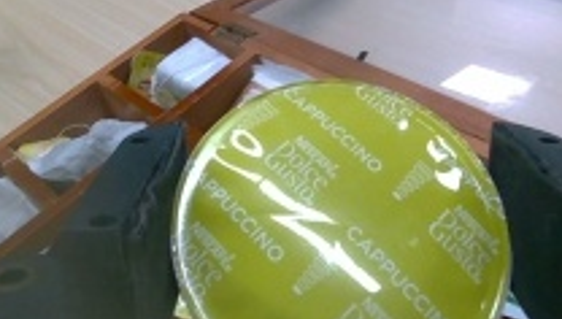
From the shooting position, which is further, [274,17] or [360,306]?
[274,17]

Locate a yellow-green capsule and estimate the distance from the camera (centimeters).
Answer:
[341, 239], 8.4 centimeters

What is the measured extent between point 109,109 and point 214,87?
0.066 meters

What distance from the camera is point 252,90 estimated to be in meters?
0.301

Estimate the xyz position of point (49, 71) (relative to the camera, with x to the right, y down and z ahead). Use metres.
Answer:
(-0.169, -0.064, 0.427)

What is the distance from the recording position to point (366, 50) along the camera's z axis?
362mm

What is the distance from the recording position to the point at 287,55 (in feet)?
0.988

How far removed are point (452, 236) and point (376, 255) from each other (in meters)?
0.011

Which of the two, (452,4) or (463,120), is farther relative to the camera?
(452,4)

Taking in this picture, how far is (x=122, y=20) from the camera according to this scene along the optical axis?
0.454 meters

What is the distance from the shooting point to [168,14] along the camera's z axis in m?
0.447

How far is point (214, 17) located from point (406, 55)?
0.118 meters

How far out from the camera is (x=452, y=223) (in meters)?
0.085

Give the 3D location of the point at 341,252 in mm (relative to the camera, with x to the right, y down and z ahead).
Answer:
(9, 13, 83)

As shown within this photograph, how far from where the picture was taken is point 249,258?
83 mm

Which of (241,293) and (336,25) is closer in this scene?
(241,293)

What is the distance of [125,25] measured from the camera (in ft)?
1.473

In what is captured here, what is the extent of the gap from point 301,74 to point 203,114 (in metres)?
0.053
